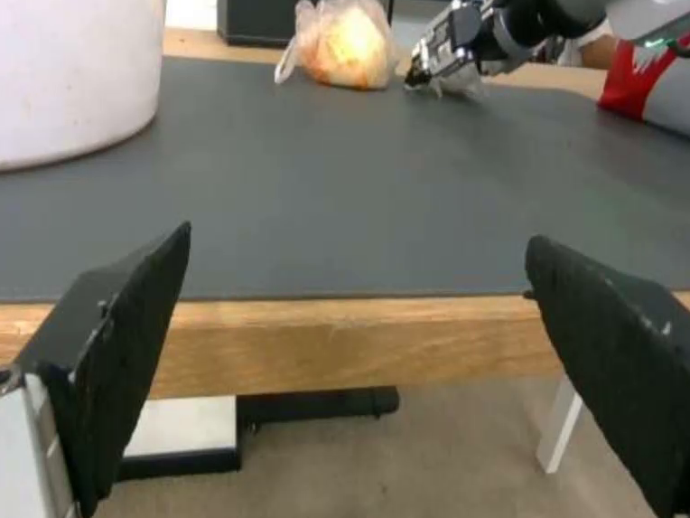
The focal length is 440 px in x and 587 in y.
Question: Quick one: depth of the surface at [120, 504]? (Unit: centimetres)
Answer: 94.7

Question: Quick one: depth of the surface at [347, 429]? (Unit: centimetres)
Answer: 120.6

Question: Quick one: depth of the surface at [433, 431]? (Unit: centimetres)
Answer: 124.7

